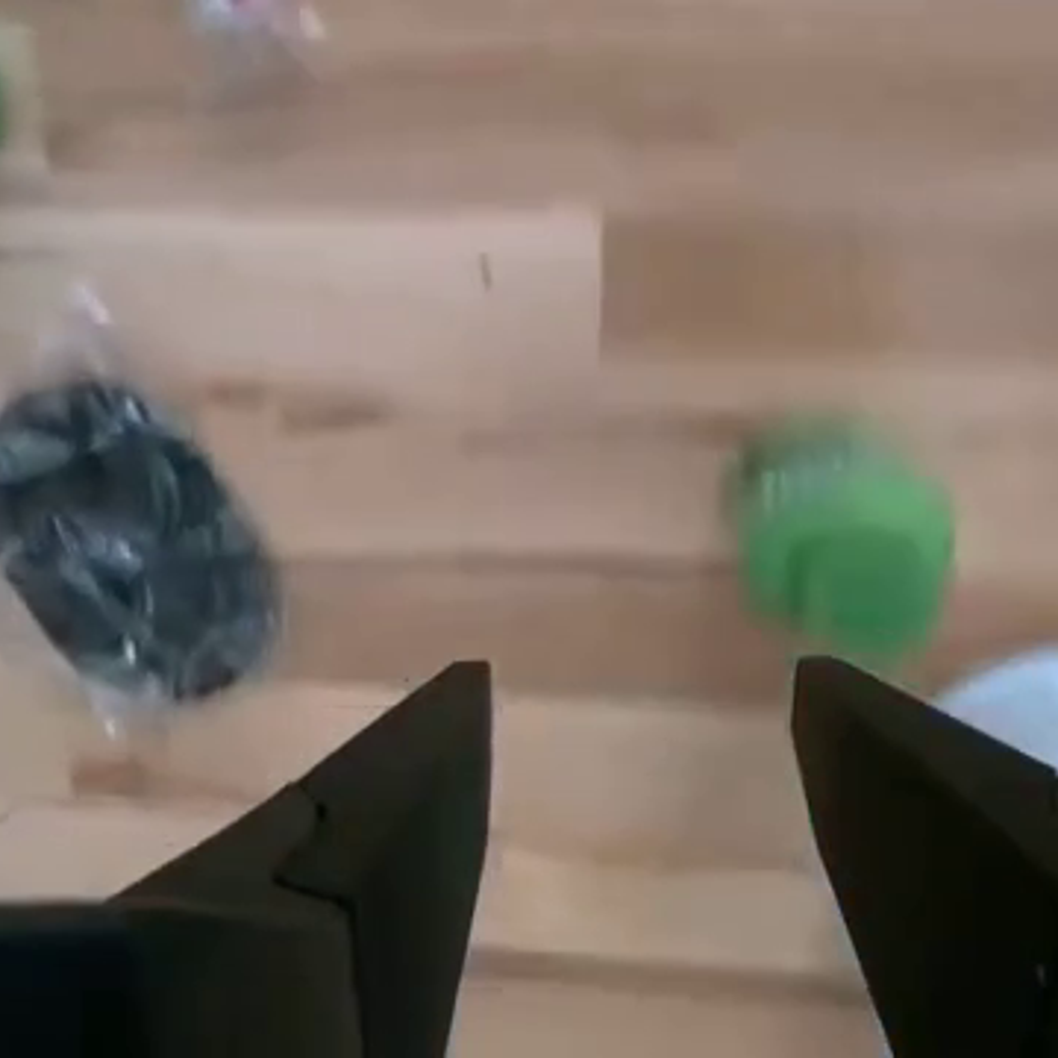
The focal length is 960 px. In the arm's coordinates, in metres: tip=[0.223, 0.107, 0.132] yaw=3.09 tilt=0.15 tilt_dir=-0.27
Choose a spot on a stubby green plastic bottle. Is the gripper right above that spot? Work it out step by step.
Stubby green plastic bottle: at (839, 542)
Where the gripper would land: (694, 423)
Error right in the image ≈ 0.025 m
Error up in the image ≈ 0.001 m
Image right, in the arm's axes = (cos(yaw), sin(yaw)) = (cos(3.09), sin(3.09)) = (-0.999, 0.052)
Image up, in the arm's axes = (-sin(yaw), cos(yaw)) = (-0.052, -0.999)
Move = error right × image right + error up × image up = 0.025 × (-0.999, 0.052) + 0.001 × (-0.052, -0.999) = (-0.025, 0.000) m
Goal = tip + move = (0.223, 0.107) + (-0.025, 0.000) = (0.198, 0.107) m
Distance to move = √((-0.025)² + 0.000²) = 0.025 m
Lined up (within 0.02 m)? 0.025 ≥ 0.02, so no
